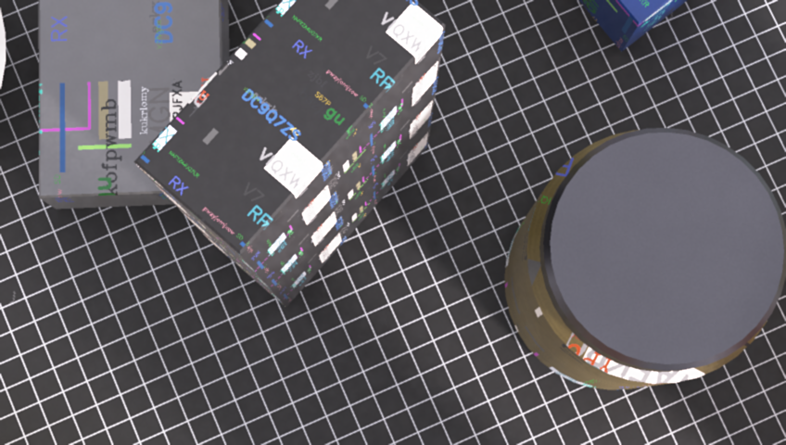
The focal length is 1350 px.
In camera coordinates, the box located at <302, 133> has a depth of 15.1 in.
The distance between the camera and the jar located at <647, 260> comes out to 17.3 in.
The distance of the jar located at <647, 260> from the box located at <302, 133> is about 5.0 in.
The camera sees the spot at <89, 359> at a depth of 21.6 in.
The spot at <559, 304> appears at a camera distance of 17.3 in.
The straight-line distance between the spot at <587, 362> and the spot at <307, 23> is 6.0 in.
